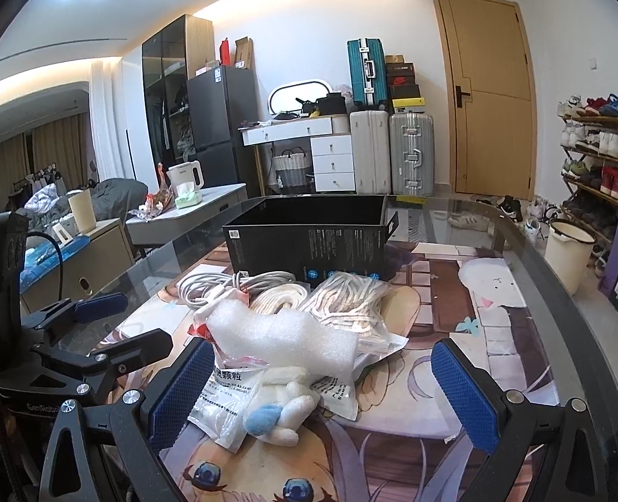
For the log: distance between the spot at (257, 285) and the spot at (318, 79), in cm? Best guess: 253.7 cm.
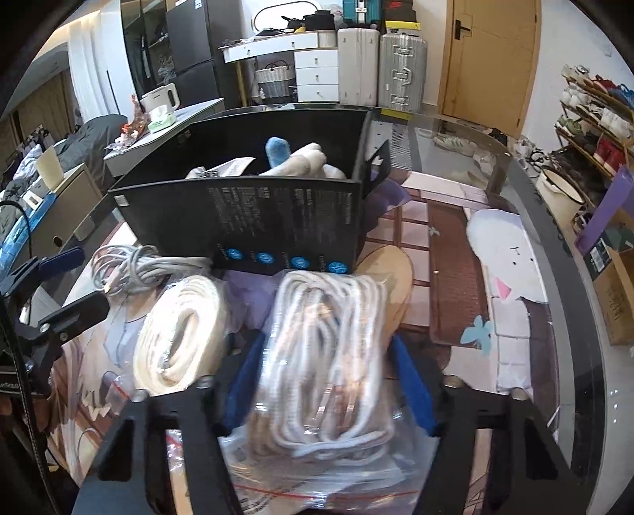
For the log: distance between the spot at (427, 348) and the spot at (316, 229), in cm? Best guess: 8.8 cm.
